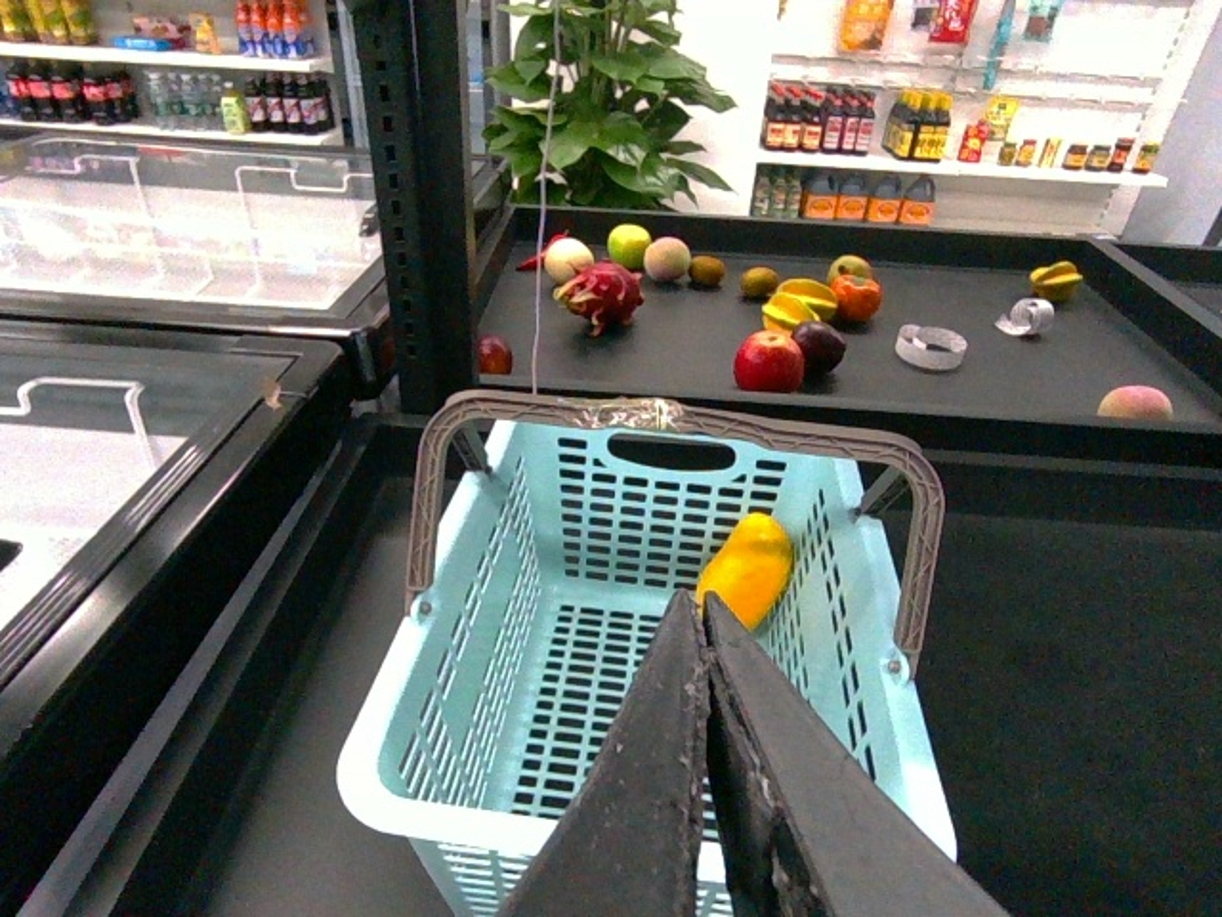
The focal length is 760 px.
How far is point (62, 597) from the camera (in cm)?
50.3
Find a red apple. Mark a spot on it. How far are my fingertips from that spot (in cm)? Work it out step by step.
Where the fingertips would meet: at (677, 628), depth ~ 10.2 cm
Red apple: at (770, 363), depth ~ 105.7 cm
Forward = object depth - fingertip depth = 105.7 - 10.2 = 95.5 cm
Right of the fingertips ~ 21.2 cm
Down from the fingertips ~ -16.5 cm
Straight-line distance = sqrt(forward**2 + right**2 + down**2) = sqrt(95.5**2 + 21.2**2 + (-16.5)**2) = 99.2 cm
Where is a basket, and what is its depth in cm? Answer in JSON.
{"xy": [566, 545], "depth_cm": 72.0}
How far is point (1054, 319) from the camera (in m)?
1.37
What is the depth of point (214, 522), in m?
0.59
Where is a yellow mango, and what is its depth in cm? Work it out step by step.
Pixel: (749, 572)
Edges: (720, 550), (780, 594)
Size in pixels = sqrt((780 - 720)**2 + (594 - 550)**2) = 74 px
True size ~ 6.3 cm
Depth = focal length * true size / size in pixels = 760 * 6.3 / 74 = 64.7 cm
